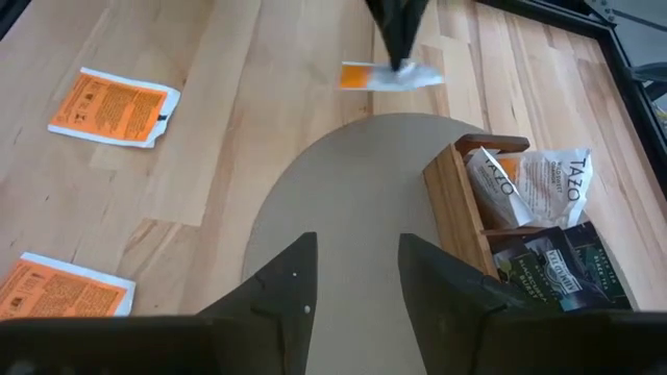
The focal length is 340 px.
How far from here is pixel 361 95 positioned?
0.36 meters

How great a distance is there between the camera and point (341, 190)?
302 mm

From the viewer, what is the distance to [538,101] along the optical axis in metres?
0.43

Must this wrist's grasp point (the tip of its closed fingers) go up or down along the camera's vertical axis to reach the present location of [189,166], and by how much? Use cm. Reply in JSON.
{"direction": "up", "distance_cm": 3.7}

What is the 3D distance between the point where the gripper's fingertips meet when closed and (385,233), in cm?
18.9

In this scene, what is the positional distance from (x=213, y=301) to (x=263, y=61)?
23.5 cm

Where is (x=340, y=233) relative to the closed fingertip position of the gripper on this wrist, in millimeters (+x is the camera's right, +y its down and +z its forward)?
(-3, 19, 174)

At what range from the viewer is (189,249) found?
249 millimetres

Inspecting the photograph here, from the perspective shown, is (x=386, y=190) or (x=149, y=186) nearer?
(x=149, y=186)

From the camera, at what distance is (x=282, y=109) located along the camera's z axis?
32.4 cm

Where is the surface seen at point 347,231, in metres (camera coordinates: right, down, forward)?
(0.014, 0.036, 0.286)

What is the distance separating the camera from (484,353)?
0.200 feet

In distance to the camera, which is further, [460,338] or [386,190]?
[386,190]

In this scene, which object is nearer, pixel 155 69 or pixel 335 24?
pixel 155 69

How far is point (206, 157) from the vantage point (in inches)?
11.16

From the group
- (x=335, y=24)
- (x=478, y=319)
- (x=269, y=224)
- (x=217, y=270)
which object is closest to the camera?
(x=478, y=319)

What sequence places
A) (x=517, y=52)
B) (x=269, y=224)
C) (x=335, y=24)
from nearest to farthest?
(x=269, y=224) → (x=335, y=24) → (x=517, y=52)

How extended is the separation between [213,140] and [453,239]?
0.733 ft

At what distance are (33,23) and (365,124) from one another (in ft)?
1.02

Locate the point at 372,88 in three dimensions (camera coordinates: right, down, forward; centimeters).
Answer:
(3.2, -7.7, 25.8)

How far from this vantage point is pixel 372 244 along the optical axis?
11.29 inches

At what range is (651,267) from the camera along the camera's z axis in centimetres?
36.0

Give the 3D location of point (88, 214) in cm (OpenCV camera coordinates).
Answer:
(-17.5, 1.8, 24.2)

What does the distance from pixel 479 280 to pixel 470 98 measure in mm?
379

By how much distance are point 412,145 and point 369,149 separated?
0.05m

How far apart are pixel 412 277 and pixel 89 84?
1.033 feet

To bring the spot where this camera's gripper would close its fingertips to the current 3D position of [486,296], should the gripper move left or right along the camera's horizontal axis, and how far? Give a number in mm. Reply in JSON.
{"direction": "right", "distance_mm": 20}
